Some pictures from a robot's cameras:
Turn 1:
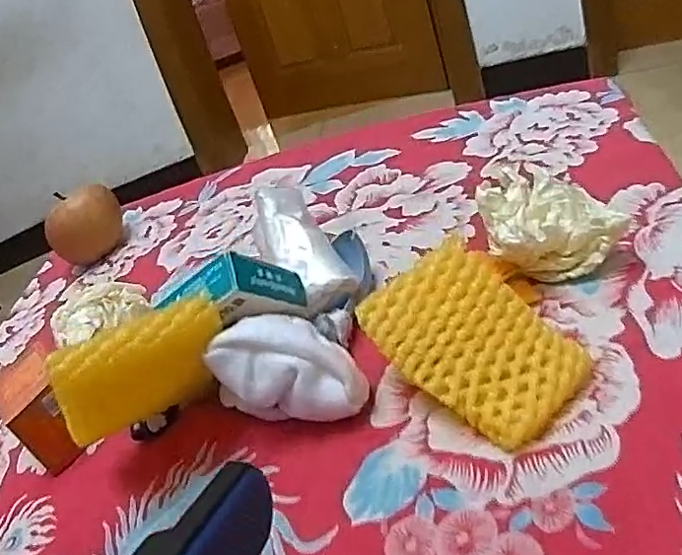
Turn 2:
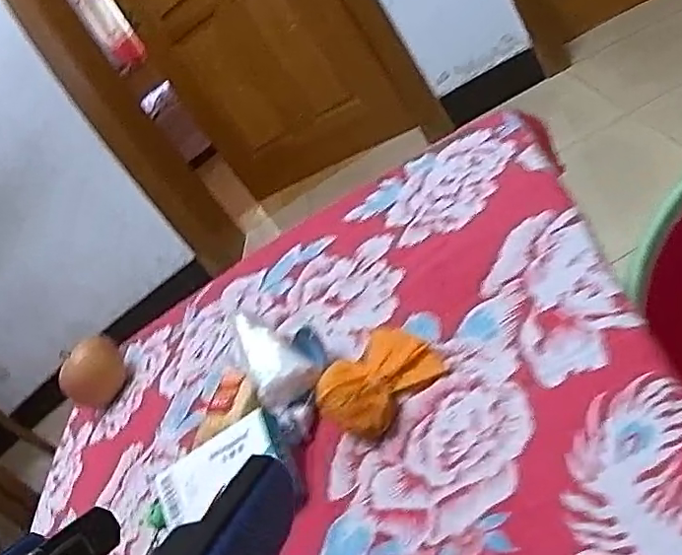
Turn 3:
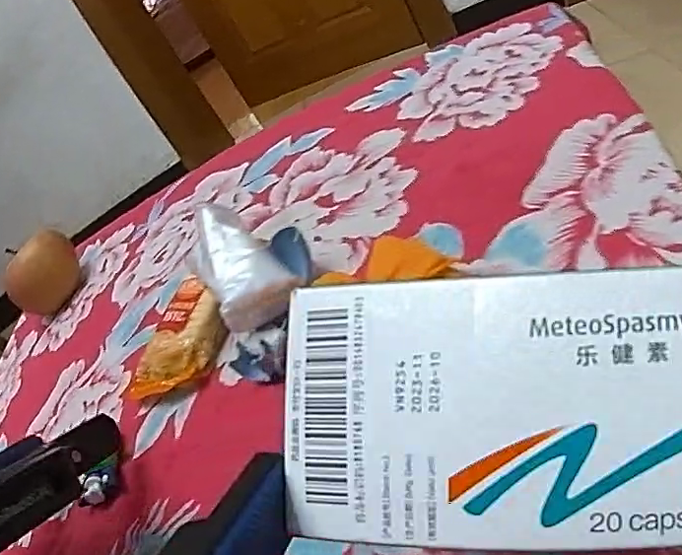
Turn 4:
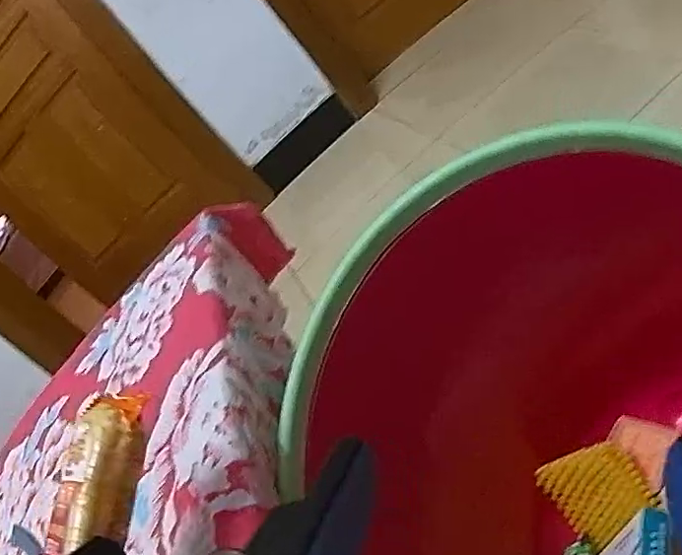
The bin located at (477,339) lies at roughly 13.2 inches from the camera.
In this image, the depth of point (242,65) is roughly 69.1 inches.
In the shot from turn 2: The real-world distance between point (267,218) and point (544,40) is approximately 47.1 inches.
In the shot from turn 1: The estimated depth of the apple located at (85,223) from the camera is 18.9 inches.
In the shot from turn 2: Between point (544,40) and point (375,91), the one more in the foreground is point (544,40).
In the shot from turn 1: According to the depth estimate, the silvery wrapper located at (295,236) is 12.0 inches from the camera.
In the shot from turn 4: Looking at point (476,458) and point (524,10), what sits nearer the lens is point (476,458).
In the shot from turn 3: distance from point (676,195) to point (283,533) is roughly 7.6 inches
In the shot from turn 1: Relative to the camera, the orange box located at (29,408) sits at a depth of 11.2 inches.
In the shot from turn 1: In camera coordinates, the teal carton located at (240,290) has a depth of 9.6 inches.
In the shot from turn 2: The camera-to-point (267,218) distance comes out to 91.6 inches.
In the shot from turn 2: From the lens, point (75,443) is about 22.2 inches away.
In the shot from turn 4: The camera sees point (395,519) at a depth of 11.9 inches.
